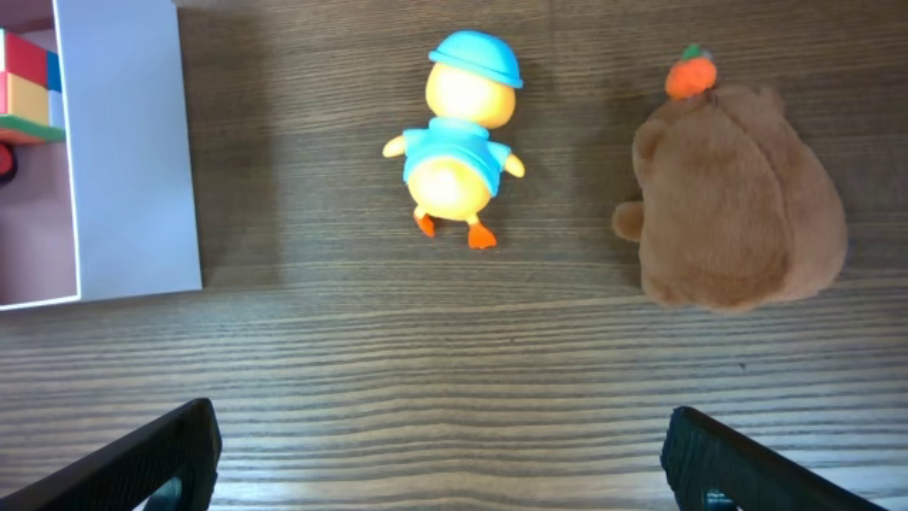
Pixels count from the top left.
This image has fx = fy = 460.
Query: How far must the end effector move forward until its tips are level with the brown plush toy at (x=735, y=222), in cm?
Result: 11.2 centimetres.
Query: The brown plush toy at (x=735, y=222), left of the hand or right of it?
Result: Right.
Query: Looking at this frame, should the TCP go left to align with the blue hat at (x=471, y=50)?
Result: Nope.
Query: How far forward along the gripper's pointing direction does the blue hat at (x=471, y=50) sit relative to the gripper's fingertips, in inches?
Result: 7.6 inches.
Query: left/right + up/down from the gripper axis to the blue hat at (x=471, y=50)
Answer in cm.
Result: 1.0 centimetres right, then 6.8 centimetres up.
